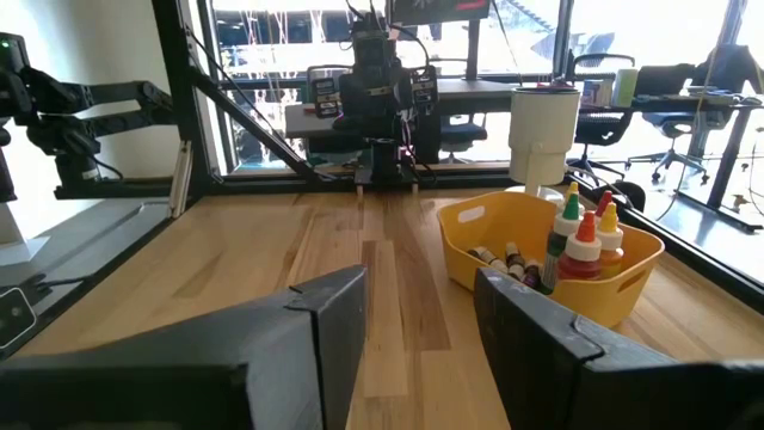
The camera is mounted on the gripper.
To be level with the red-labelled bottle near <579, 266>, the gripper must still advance 19.5 cm.
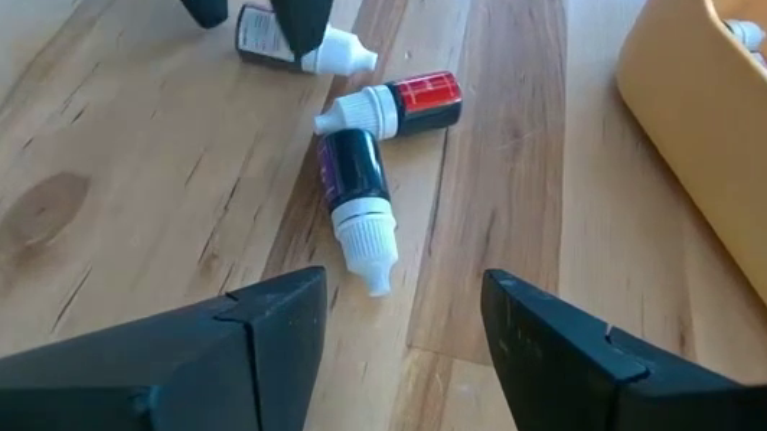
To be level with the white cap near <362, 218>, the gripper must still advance 2.4 cm.
